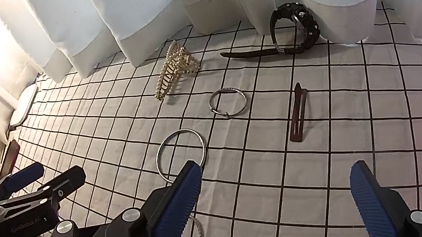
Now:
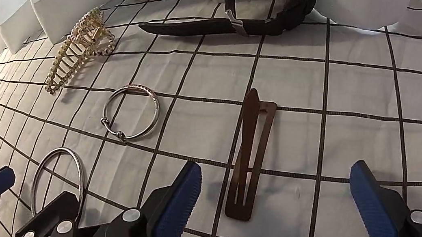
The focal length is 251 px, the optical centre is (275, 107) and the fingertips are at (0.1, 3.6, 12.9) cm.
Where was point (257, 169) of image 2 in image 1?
[302, 119]
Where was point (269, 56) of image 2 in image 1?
[299, 65]
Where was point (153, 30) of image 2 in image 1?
[228, 56]
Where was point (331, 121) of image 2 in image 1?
[334, 94]
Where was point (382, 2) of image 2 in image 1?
[355, 29]
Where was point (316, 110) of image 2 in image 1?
[326, 89]
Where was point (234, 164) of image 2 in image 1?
[291, 118]
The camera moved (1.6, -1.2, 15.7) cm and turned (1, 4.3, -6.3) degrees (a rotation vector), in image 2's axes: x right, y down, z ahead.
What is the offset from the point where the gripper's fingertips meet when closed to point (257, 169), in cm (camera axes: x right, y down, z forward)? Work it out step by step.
Match in image 1: (302, 119)
Lens distortion: small
Without the rotation = (302, 119) rotated by (-1, -4.3, 6.3) degrees = (281, 125)
Disparity in y = 125 - 169 = -44 px
Pixels from centre = 125 - 107 = 18 px
Depth = (focal length * move down - pixels from centre * move ahead) / disparity = (251 * (-1.2) - 18 * 15.7) / (-44) = (-301.2 - 282.6) / (-44) = -583.8 / (-44) = 13.3 cm
Right of the camera = (x - centre x) * depth / focal length = (257 - 275) * 13.3 / 251 = -1.0 cm
Down from the camera = (y - centre y) * depth / focal length = (169 - 107) * 13.3 / 251 = 3.3 cm
From the fingertips = (right, down, depth) - fingertips = (-1.0, 3.3, 13.3) - (0.1, 3.6, 12.9) = (-1.1, -0.3, 0.4) cm
If I closed now, would that point be between the fingertips? yes
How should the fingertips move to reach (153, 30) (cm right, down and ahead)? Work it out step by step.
Match in image 1: (228, 56)
Lens distortion: too large to triangulate
Estimated depth ≈ 17.9 cm
Right of the camera ≈ -9.9 cm
Down from the camera ≈ -6.2 cm
From the fingertips = (right, down, depth) - fingertips = (-9.9, -6.2, 17.9) - (0.1, 3.6, 12.9) = (-10.0, -9.8, 5.0) cm
If I closed now, would that point be between the fingertips? no
